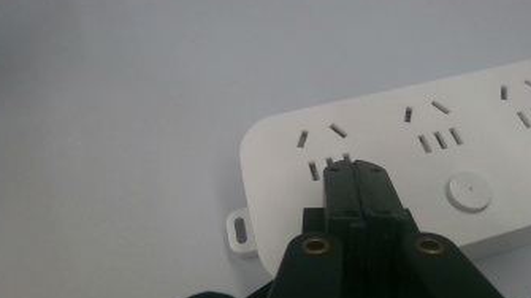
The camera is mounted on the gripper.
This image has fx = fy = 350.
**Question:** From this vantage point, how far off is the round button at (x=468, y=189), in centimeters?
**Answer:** 11.6 cm

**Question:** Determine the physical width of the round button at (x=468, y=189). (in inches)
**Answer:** 0.6 in

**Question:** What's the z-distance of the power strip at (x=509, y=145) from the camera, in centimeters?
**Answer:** 12.7 cm

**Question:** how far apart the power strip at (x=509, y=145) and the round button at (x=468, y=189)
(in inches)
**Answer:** 1.1 in

